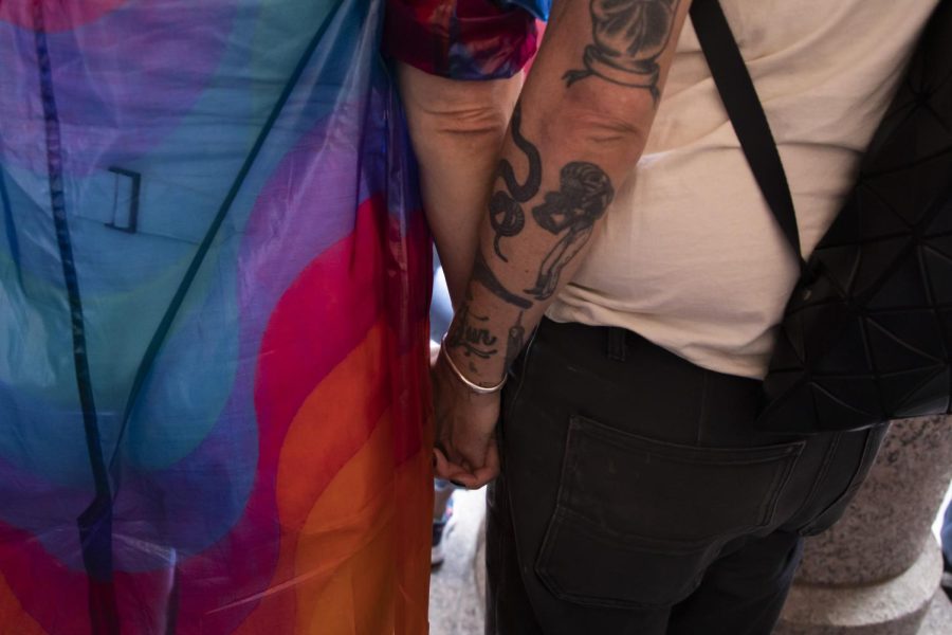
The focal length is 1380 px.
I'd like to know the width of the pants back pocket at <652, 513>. around 0.142 metres
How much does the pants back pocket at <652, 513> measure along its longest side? around 0.230 metres
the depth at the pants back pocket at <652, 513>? around 1.105 metres
